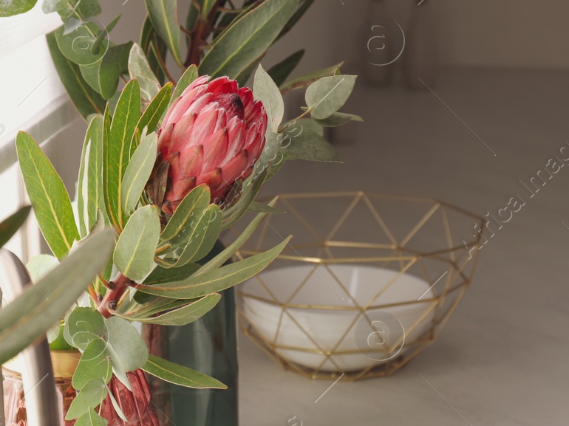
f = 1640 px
the gold wire basket_width (centimetres) = 27
estimated depth of the gold wire basket (centimetres) = 170
camera range to the white ceramic bowl (centimetres) = 157
